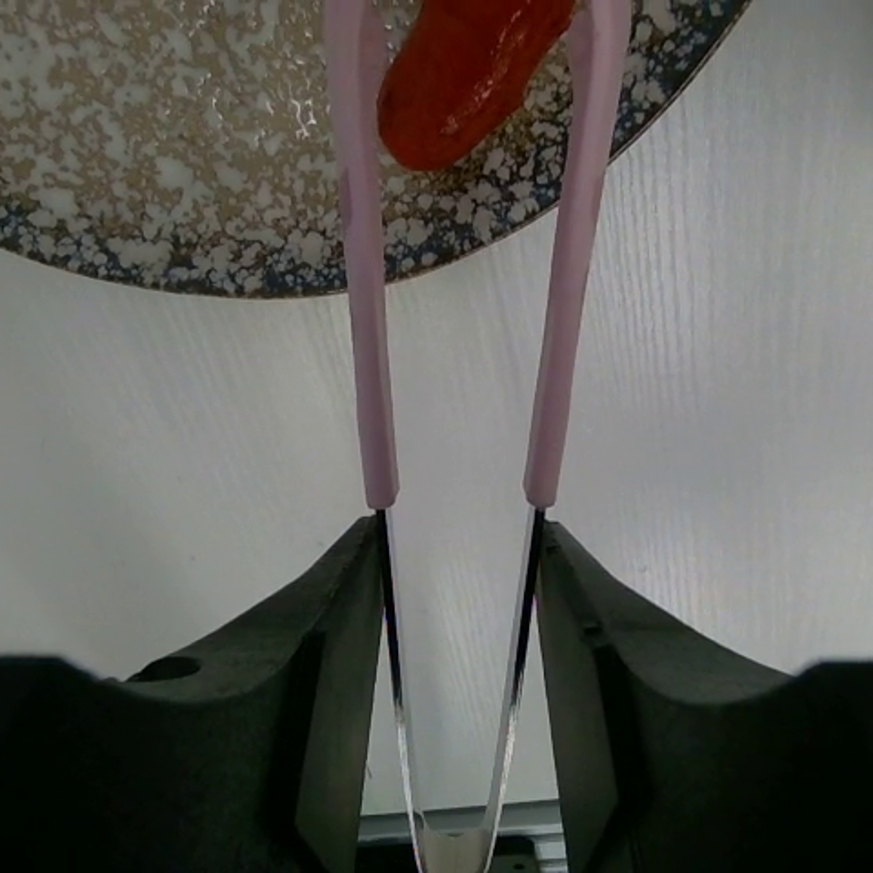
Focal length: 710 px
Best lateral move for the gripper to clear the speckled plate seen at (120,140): right.
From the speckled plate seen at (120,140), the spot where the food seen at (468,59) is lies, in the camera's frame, 9.0 cm right, 0.3 cm up and 3.3 cm back.
